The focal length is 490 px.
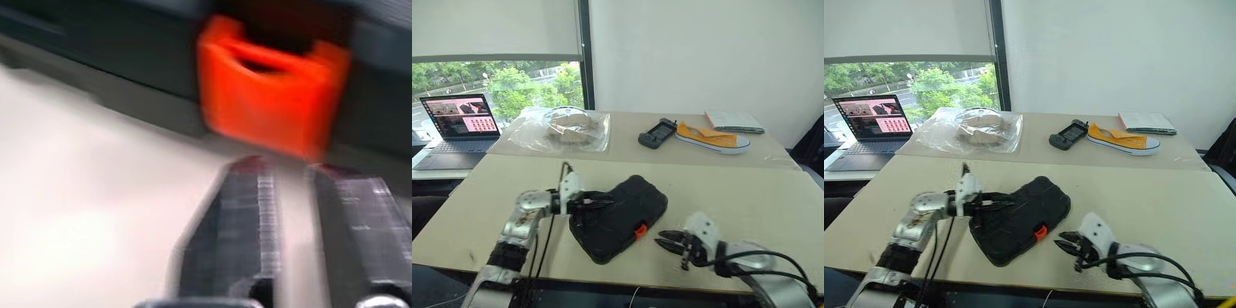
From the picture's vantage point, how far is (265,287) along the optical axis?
0.07 m

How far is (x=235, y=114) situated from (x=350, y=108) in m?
0.03

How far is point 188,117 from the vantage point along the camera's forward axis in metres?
0.14

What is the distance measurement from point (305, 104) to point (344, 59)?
0.042 ft

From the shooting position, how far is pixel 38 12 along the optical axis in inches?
5.27

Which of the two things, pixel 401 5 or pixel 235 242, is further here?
pixel 401 5

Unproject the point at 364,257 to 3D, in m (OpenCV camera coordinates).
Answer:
(0.022, 0.014, 0.066)

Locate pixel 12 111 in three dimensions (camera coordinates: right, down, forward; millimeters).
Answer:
(-66, -15, 174)

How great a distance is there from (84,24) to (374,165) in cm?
8.1

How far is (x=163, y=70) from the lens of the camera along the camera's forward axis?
0.12 metres

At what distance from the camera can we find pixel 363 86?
0.328ft

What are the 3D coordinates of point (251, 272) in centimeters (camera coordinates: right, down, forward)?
(0.6, 1.6, 6.6)

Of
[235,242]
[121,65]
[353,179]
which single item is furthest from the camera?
[121,65]

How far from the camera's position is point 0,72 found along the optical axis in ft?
0.60

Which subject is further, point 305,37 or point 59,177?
point 59,177

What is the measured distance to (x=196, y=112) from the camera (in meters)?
0.13

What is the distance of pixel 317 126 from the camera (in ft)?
0.37

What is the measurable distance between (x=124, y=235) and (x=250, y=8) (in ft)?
0.25

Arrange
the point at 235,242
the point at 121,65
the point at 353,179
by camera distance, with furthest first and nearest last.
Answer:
1. the point at 121,65
2. the point at 353,179
3. the point at 235,242

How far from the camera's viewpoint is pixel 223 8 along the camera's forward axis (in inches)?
4.39

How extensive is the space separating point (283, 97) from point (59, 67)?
7.9cm

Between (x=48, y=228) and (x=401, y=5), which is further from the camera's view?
(x=48, y=228)

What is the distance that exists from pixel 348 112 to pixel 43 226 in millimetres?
96
